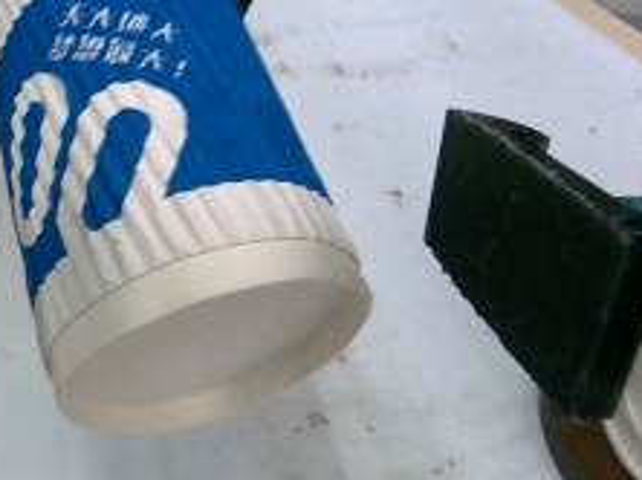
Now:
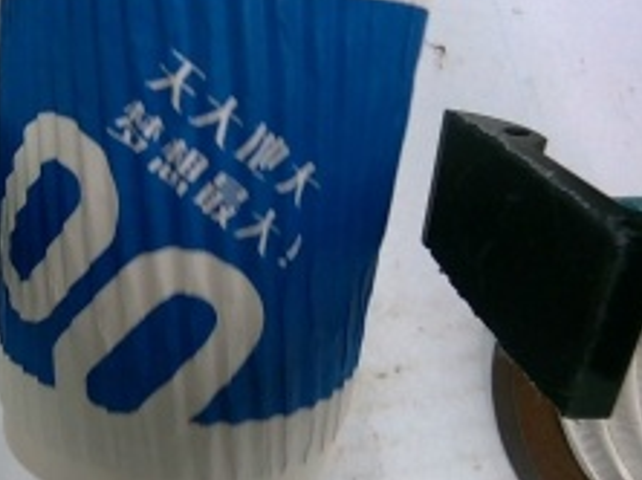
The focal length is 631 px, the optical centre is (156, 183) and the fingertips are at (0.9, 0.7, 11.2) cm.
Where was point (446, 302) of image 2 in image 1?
[477, 391]
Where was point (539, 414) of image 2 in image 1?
[602, 460]
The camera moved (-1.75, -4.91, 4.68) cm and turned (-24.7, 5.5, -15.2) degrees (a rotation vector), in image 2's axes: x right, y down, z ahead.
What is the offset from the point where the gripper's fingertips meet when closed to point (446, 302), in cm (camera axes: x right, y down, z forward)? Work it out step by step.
Match in image 1: (477, 391)
Lens distortion: small
Corrected for the turn = (477, 391) rotated by (24.7, -5.5, 15.2) degrees = (362, 173)
Parallax in y = 173 - 302 = -129 px
Pixels from centre = 173 - 183 = -10 px
Depth = (focal length * move down - pixels from centre * move ahead) / parallax = (631 * (-4.91) - (-10) * 4.68) / (-129) = (-3098.21 - (-46.8)) / (-129) = -3051.41 / (-129) = 23.7 cm
Right of the camera = (x - centre x) * depth / focal length = (446 - 156) * 23.7 / 631 = 10.9 cm
Down from the camera = (y - centre y) * depth / focal length = (302 - 183) * 23.7 / 631 = 4.5 cm
Offset = (right, down, depth) - fingertips = (10.9, 4.5, 23.7) - (0.9, 0.7, 11.2) = (10.0, 3.8, 12.5) cm
Would the fingertips close on that exact spot? no
